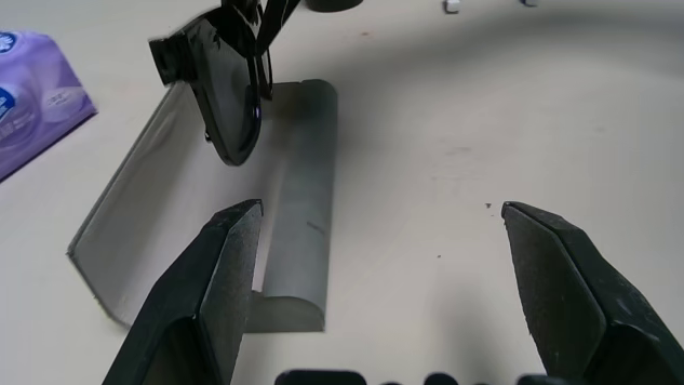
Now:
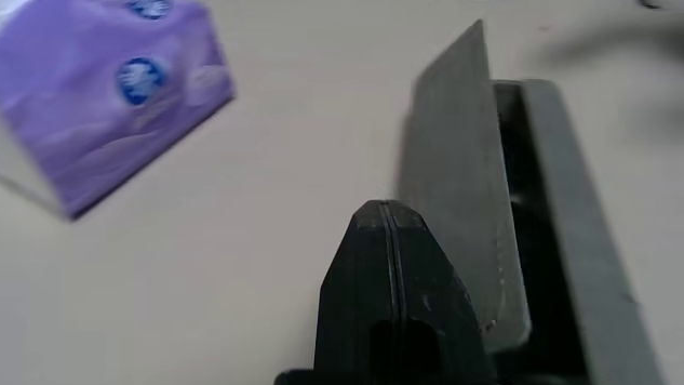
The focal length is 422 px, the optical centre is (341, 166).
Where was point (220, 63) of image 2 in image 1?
[77, 84]
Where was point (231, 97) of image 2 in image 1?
[95, 112]
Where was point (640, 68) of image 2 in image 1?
[423, 62]
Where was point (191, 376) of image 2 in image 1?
[17, 324]
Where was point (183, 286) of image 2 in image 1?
[23, 263]
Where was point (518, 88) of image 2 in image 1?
[298, 86]
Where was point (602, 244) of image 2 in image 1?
[310, 193]
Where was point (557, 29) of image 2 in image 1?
[374, 34]
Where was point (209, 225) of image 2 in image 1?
[54, 216]
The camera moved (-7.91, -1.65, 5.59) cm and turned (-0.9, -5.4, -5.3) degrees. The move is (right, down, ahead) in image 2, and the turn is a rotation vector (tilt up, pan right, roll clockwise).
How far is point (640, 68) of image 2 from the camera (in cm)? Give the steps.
Same point in image 1: (423, 62)
Lens distortion: small
Corrected for the turn = (423, 62) rotated by (0.9, 5.4, 5.3) degrees = (475, 62)
Parallax in x = 475 - 640 = -165 px
Pixels from centre = 475 - 341 = 134 px
Depth = (focal length × move right - pixels from centre × move ahead) / parallax = (422 × (-7.91) - 134 × 5.59) / (-165) = (-3338.02 - 749.06) / (-165) = -4087.08 / (-165) = 24.8 cm
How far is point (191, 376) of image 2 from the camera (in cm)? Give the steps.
Same point in image 1: (17, 324)
Lens distortion: small
Corrected for the turn = (17, 324) rotated by (0.9, 5.4, 5.3) degrees = (66, 280)
Parallax in x = 66 - 191 = -125 px
Pixels from centre = 66 - 341 = -275 px
Depth = (focal length × move right - pixels from centre × move ahead) / parallax = (422 × (-7.91) - (-275) × 5.59) / (-125) = (-3338.02 - (-1537.25)) / (-125) = -1800.77 / (-125) = 14.4 cm
